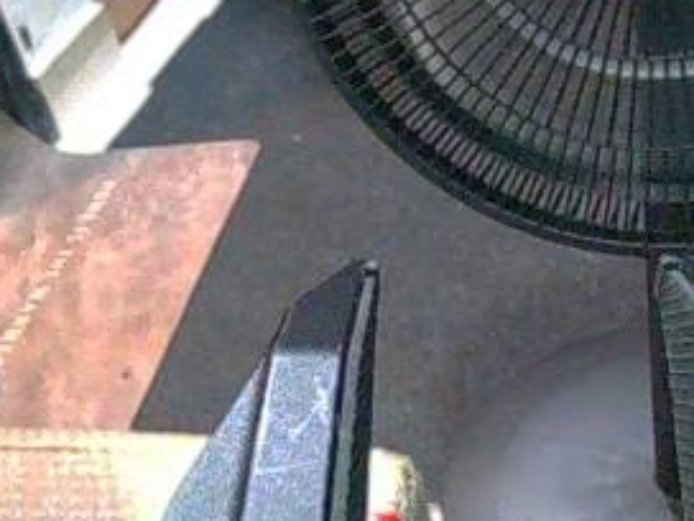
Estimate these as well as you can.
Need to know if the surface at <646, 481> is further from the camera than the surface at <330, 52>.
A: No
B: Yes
B: Yes
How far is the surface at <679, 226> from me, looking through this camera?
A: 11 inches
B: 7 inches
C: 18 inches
C: 18 inches
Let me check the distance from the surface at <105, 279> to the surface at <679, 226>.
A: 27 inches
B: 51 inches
A: 27 inches
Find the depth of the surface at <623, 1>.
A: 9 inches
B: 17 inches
B: 17 inches
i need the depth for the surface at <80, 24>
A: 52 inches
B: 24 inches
A: 52 inches
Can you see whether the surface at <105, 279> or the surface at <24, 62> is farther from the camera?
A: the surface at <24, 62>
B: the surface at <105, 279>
A: the surface at <24, 62>
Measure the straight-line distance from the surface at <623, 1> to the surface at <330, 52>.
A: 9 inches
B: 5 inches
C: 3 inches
B: 5 inches
